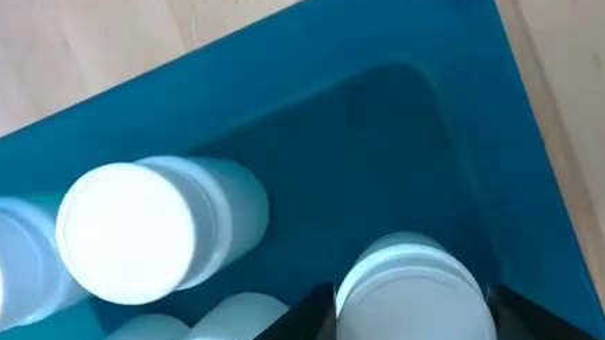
To be at the teal basket seen at <358, 96>, must the round cap seen at <126, 229> go farther from the camera or closer to it? Farther
Would a finger opening of 2 cm be too small for the round cap seen at <126, 229>? Answer yes or no. Yes
Seen from the wrist camera, is moving the teal basket seen at <358, 96> toward the round cap seen at <126, 229> a move to the right or to the left? Left
On the screen, to get to the round cap seen at <126, 229>, which vertical direction does the teal basket seen at <358, 96> need to take? Down
